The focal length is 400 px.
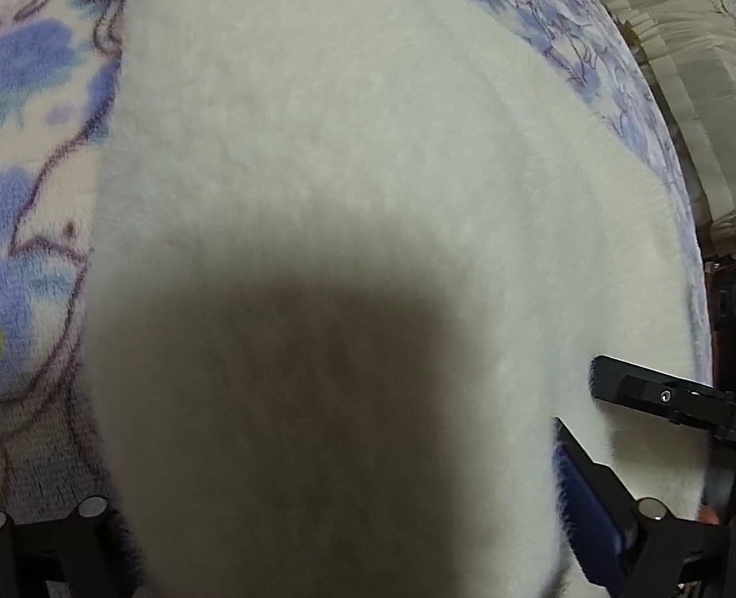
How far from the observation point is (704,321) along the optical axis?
0.386 metres

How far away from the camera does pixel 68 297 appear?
91 millimetres

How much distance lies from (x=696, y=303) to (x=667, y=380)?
1.174ft

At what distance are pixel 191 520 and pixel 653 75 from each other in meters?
1.203

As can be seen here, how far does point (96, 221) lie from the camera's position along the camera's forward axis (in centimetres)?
9.6

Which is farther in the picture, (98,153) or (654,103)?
(654,103)

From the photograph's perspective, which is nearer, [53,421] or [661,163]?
[53,421]

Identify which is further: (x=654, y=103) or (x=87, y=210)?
(x=654, y=103)

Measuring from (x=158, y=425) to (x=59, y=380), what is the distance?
0.043 m

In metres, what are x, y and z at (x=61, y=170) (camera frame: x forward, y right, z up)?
(0.093, -0.095, 0.041)

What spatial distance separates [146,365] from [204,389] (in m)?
0.015

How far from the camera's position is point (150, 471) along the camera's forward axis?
7.5cm

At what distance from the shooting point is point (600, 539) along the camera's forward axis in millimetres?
59

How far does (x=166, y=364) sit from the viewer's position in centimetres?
7.5

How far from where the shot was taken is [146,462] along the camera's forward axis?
0.249 ft

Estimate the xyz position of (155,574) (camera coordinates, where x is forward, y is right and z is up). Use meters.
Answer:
(0.072, -0.053, -0.068)

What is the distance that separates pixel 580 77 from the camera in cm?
30.0

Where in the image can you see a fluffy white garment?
(344,236)
